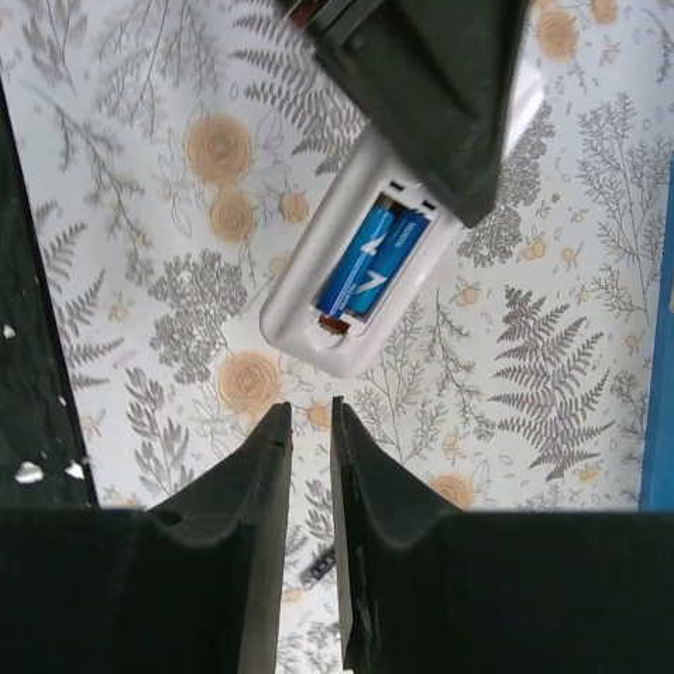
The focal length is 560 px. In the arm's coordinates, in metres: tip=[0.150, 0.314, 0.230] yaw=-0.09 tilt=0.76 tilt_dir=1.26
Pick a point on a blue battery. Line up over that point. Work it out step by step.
Blue battery: pixel (358, 257)
Where the gripper would land: (248, 326)
Offset right in the picture ≈ 0.028 m
Offset up in the picture ≈ 0.043 m
Picture right, in the arm's axes = (cos(yaw), sin(yaw)) = (cos(-0.09), sin(-0.09)) = (0.996, -0.090)
Picture up, in the arm's axes = (-sin(yaw), cos(yaw)) = (0.090, 0.996)
Move = offset right · picture right + offset up · picture up = 0.028 · (0.996, -0.090) + 0.043 · (0.090, 0.996) = (0.032, 0.040) m
Target = tip + move = (0.150, 0.314) + (0.032, 0.040) = (0.182, 0.354) m
Distance to move = √(0.032² + 0.040²) = 0.051 m
Lined up already (within 0.02 m)? 0.051 ≥ 0.02, so no
